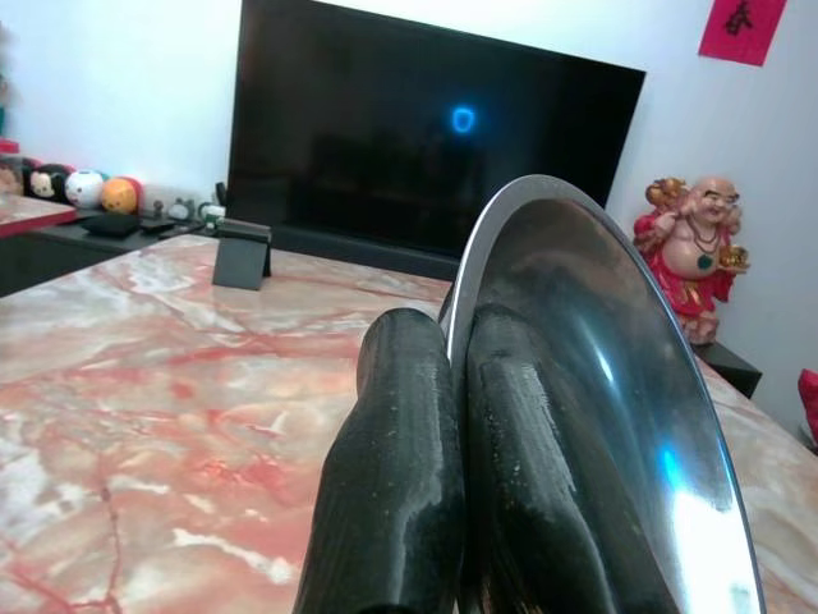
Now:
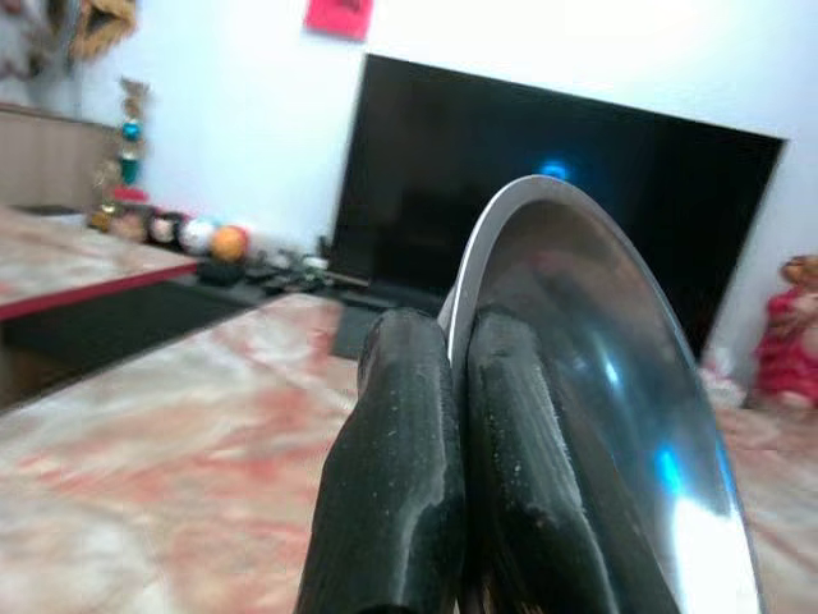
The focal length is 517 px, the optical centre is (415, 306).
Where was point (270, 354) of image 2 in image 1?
[150, 287]
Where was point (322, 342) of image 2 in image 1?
[208, 274]
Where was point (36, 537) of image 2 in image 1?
out of view
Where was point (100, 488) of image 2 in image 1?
out of view
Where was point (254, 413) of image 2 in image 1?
[132, 334]
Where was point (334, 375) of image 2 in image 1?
[216, 300]
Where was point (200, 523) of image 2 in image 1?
[69, 416]
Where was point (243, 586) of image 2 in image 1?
[109, 456]
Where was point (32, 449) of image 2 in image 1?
out of view
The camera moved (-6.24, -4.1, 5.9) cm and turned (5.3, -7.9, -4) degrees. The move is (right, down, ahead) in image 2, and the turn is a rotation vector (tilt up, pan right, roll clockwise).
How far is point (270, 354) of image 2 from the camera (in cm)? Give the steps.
Match in image 1: (150, 287)
Lens distortion: small
With the camera's turn undone = (150, 287) rotated by (-5.3, 7.9, 4) degrees = (235, 320)
Disparity in x = 235 - 270 = -35 px
Pixels from centre = 235 - 415 = -180 px
Depth = (focal length * move right - pixels from centre * move ahead) / disparity = (517 * (-6.24) - (-180) * 5.9) / (-35) = (-3226.08 - (-1062)) / (-35) = -2164.08 / (-35) = 61.8 cm
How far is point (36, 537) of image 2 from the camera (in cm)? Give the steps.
Match in image 1: out of view, so can't triangulate
Depth ≈ 28.9 cm
